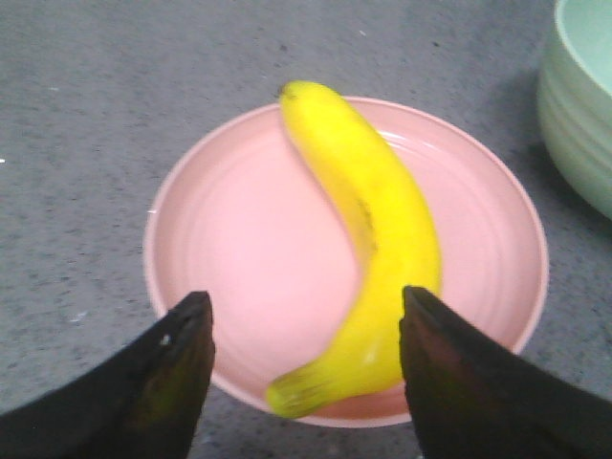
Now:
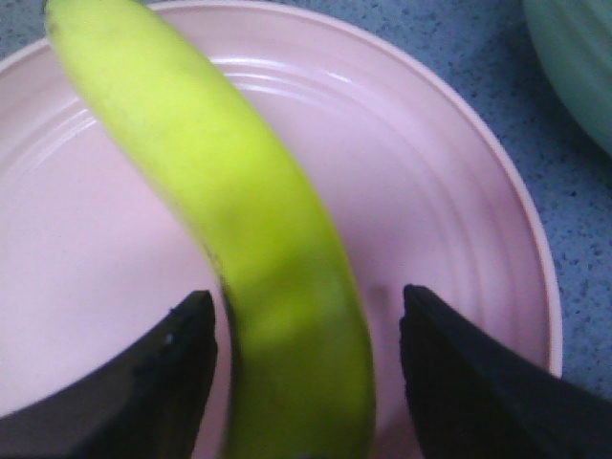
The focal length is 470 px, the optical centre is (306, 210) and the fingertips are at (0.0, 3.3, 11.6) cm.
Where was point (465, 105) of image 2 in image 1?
[511, 174]
